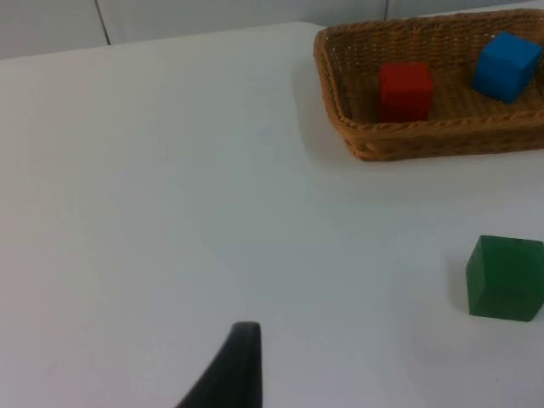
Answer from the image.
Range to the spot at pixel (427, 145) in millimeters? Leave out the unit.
530
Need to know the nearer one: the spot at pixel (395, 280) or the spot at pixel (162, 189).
spot at pixel (395, 280)
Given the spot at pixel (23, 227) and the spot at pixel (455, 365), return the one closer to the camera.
spot at pixel (455, 365)
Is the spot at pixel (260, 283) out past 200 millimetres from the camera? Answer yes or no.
yes
